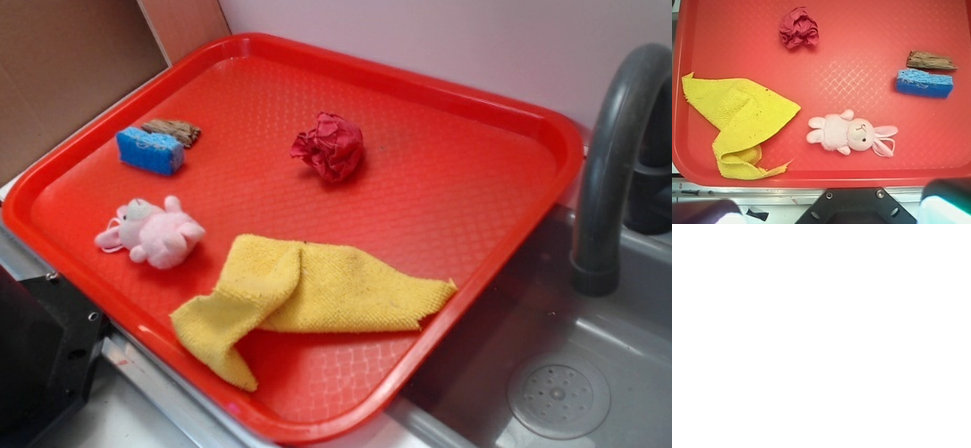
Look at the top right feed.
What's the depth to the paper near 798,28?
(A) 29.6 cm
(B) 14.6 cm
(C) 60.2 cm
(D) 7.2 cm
(A)
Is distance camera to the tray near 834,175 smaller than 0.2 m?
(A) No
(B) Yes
(A)
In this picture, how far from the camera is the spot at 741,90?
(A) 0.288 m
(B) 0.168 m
(A)
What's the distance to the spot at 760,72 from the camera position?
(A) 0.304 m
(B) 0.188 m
(A)
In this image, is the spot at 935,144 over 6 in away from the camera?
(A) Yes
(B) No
(A)
